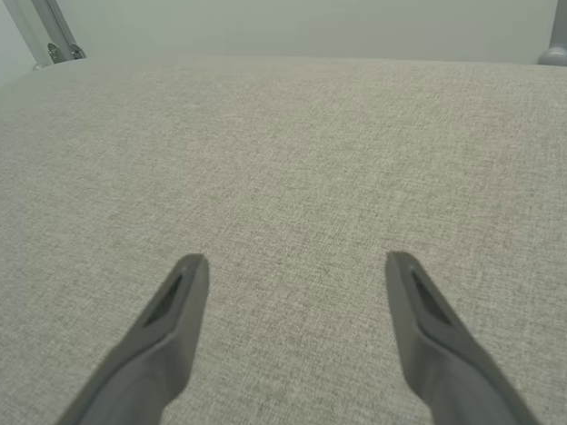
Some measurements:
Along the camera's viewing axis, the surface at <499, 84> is 12.0 inches out.
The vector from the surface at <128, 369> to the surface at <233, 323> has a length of 4.4 inches.
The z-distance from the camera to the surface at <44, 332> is 7.9 inches.
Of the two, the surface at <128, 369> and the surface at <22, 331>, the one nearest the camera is the surface at <128, 369>.
